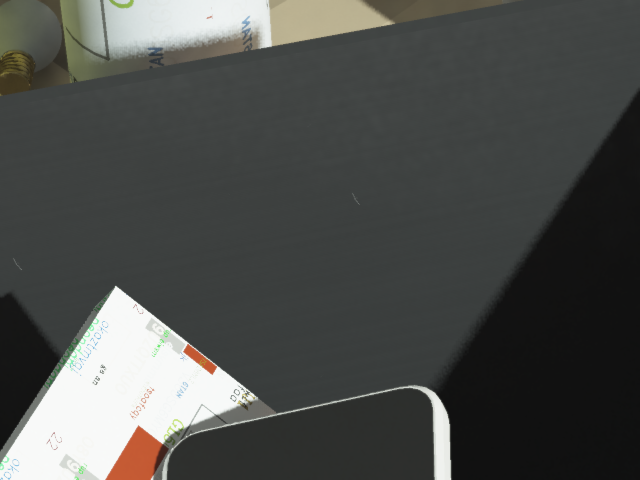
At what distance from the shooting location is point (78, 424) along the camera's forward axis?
26.80 inches

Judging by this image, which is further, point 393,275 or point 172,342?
point 393,275

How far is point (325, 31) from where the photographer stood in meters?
1.095

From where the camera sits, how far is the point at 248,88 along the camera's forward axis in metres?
0.733

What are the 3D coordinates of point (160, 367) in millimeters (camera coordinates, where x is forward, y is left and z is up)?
(704, 41, -33)

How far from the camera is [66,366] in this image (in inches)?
27.07

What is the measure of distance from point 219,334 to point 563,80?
124mm

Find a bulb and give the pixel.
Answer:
(26, 43)

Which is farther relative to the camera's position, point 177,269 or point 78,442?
point 177,269

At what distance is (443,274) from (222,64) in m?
0.109

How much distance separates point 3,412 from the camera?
788 mm

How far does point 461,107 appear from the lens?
2.479ft

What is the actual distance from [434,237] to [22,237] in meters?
0.121

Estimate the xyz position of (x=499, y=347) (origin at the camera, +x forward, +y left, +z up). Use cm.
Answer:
(82.2, -5.4, -3.2)

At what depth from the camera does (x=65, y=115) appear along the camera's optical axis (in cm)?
72.3

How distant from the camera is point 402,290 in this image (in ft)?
2.611

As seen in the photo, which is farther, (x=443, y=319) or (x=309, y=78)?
(x=443, y=319)

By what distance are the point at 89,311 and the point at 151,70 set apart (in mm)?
82
